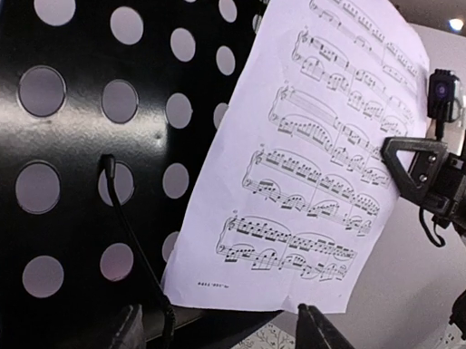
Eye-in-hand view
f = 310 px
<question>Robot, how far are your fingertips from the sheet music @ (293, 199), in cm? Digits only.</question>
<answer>12.3</answer>
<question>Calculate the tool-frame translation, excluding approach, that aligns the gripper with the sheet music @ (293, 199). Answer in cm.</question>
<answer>right by 4.9; down by 2.1</answer>
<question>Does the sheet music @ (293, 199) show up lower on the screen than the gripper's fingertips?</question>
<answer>no</answer>
